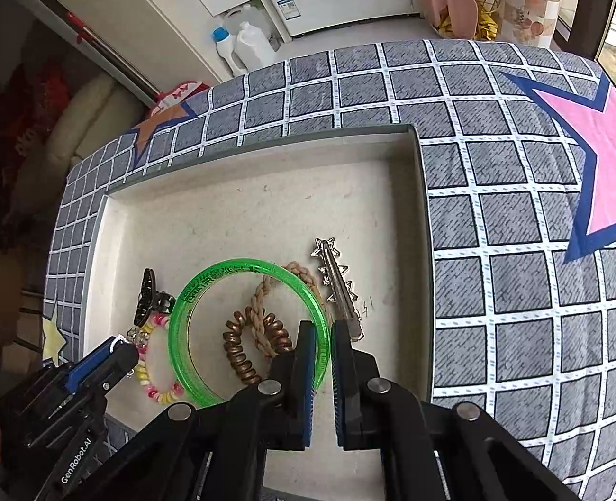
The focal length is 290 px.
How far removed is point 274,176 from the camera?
0.682 ft

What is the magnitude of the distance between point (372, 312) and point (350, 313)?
0.044 feet

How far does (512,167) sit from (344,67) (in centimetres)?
16.0

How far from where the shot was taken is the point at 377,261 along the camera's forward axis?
0.166m

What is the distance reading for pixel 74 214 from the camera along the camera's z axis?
0.338 meters

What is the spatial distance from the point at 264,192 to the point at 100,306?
0.205m

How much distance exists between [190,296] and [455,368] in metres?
0.147

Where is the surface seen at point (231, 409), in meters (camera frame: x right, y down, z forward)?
(-0.020, 0.041, 0.065)

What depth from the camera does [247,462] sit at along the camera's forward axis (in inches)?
1.86

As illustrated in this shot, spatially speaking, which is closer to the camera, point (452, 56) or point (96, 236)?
point (452, 56)

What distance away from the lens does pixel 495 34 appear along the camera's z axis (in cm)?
62.2

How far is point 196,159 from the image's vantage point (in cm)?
20.3

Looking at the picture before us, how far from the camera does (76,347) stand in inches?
10.42

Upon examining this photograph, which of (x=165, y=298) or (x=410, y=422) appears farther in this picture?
(x=165, y=298)

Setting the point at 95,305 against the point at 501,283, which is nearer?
the point at 501,283

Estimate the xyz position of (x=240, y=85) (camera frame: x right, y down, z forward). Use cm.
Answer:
(-6.8, -16.2, 24.9)

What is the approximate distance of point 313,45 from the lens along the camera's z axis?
1.048 meters
